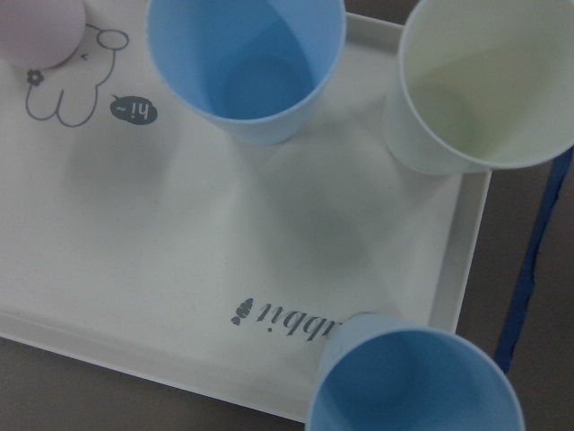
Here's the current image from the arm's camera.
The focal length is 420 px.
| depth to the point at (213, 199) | 23.8 cm. |
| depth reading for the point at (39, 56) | 22.7 cm. |
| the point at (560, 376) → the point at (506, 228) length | 8.6 cm. |
